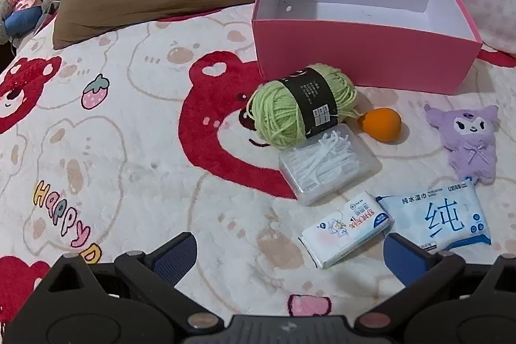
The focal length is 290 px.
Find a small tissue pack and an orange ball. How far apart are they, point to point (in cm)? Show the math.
Small tissue pack: at (345, 229), depth ≈ 27.4 cm
Orange ball: at (382, 125), depth ≈ 32.7 cm
Difference in the image plane ≈ 12.2 cm
Depth difference = 32.7 - 27.4 = 5.3 cm
Total distance = √(difference in the image plane² + depth difference²) = √(12.2² + 5.3²) = 13.3 cm
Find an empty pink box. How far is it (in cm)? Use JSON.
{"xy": [362, 55], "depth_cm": 32.9}
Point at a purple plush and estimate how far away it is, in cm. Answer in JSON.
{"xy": [466, 143], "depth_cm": 30.5}
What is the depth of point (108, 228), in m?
0.294
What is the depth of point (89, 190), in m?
0.320
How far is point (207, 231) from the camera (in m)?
0.295
